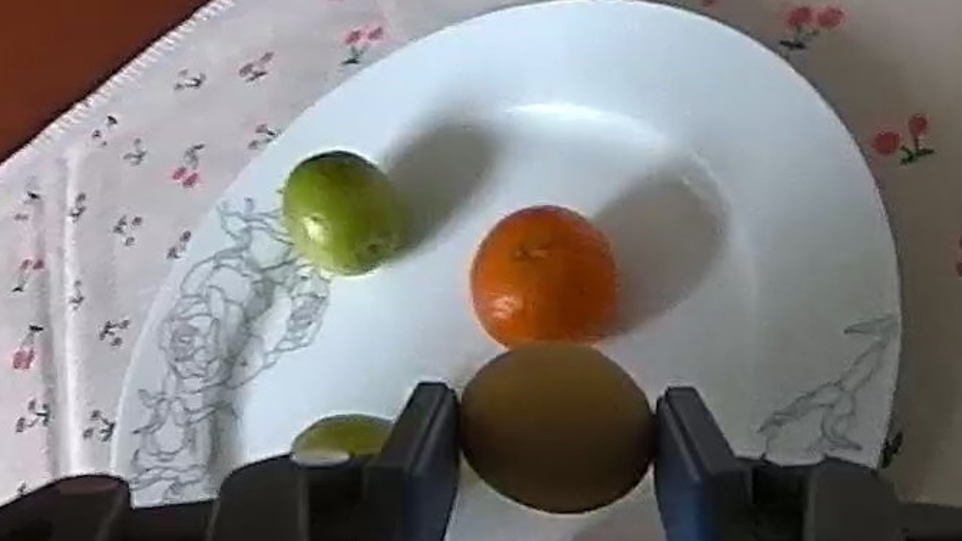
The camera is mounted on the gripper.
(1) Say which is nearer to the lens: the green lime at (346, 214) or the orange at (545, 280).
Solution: orange
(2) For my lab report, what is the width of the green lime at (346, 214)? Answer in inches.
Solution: 1.2
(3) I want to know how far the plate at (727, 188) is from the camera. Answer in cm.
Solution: 24.2
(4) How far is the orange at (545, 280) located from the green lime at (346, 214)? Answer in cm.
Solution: 6.5
